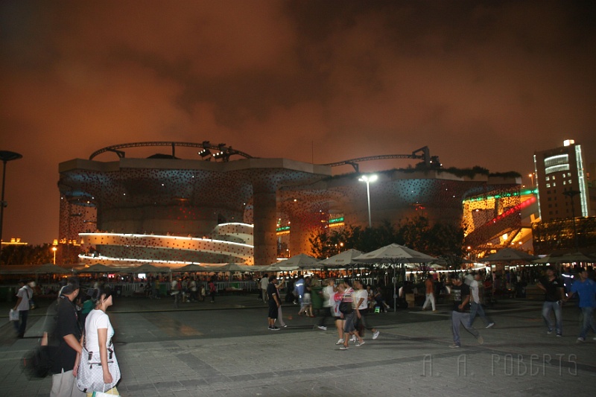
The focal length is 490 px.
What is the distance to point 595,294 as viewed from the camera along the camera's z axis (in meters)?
10.5

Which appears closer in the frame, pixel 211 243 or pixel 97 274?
pixel 97 274

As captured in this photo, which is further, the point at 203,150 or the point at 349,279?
the point at 203,150

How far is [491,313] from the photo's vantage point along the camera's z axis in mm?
16609

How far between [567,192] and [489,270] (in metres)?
19.6

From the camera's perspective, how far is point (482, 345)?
32.1 ft

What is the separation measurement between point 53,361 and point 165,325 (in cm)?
1113

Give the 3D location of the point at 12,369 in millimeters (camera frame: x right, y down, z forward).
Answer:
(-4876, 2924, 8336)

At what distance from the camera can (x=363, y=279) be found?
30.9 m

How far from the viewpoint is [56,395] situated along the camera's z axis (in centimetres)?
466

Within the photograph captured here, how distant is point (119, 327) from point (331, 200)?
4838 cm

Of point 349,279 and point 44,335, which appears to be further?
point 349,279

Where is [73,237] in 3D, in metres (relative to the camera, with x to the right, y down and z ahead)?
(-26.79, 4.71, 58.25)

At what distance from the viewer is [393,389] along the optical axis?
642 centimetres

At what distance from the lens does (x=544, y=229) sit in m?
79.8

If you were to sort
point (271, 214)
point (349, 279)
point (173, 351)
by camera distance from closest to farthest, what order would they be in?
point (173, 351) < point (349, 279) < point (271, 214)

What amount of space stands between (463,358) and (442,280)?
2185 centimetres

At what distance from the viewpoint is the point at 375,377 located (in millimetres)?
7172

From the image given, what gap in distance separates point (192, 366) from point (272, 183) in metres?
43.4

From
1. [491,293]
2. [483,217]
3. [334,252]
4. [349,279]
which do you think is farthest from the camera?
[483,217]

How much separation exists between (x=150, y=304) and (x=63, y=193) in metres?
40.5

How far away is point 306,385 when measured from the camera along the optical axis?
22.2 feet

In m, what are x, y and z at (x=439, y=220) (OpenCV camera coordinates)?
(16.67, 2.54, 57.38)
